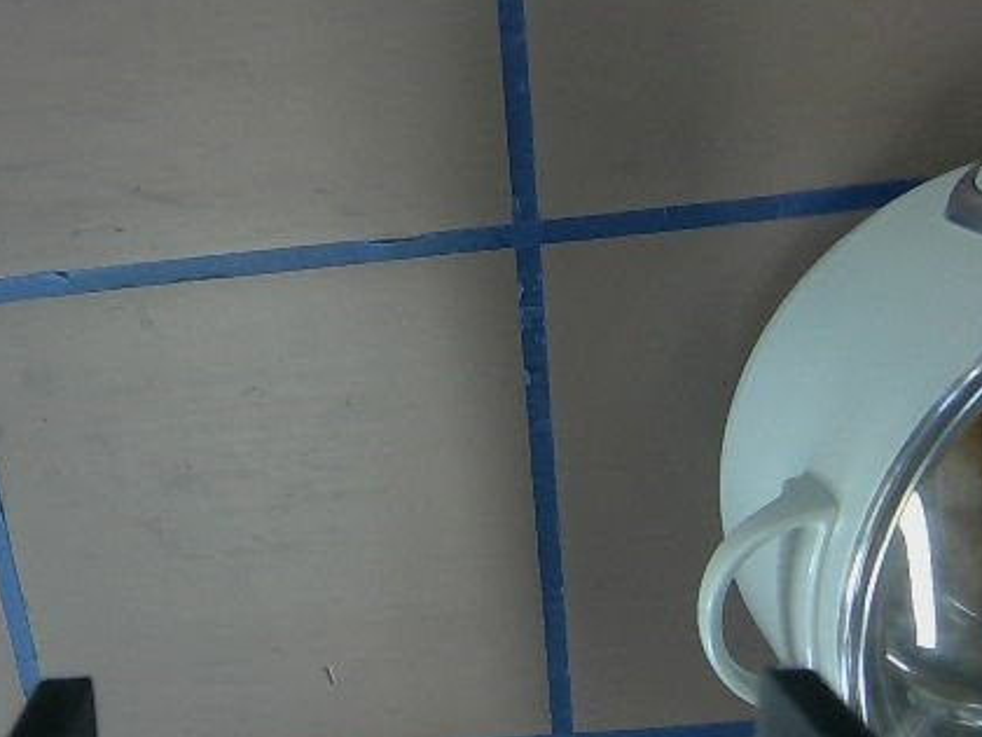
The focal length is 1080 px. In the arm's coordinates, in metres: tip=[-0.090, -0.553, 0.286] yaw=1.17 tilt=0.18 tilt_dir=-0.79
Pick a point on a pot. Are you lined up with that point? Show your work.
Pot: pixel (842, 424)
Spot straight below the gripper: (412, 266)
Offset right in the picture ≈ 0.132 m
Offset up in the picture ≈ -0.024 m
Picture right, in the arm's axes = (cos(yaw), sin(yaw)) = (cos(1.17), sin(1.17)) = (0.390, 0.921)
Picture up, in the arm's axes = (-sin(yaw), cos(yaw)) = (-0.921, 0.390)
Move = offset right · picture right + offset up · picture up = 0.132 · (0.390, 0.921) + (-0.024) · (-0.921, 0.390) = (0.074, 0.112) m
New position = tip + move = (-0.090, -0.553) + (0.074, 0.112) = (-0.016, -0.441) m
Distance to move = √(0.074² + 0.112²) = 0.134 m
Lined up (within 0.02 m)? 0.134 ≥ 0.02, so no
